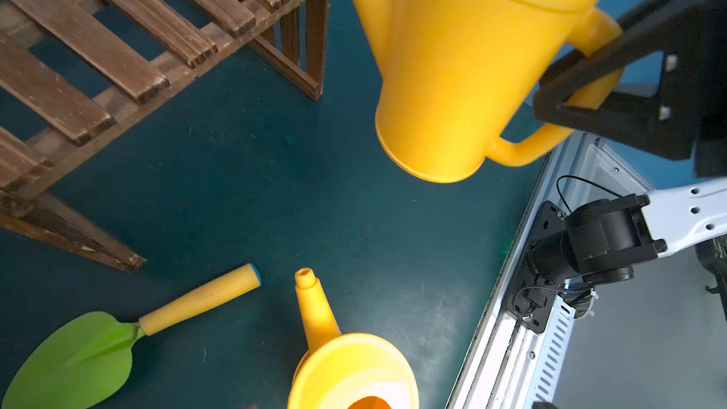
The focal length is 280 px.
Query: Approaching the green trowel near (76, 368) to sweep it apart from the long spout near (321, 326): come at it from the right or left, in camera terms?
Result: right
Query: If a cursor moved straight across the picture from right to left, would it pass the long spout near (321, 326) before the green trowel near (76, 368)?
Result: yes
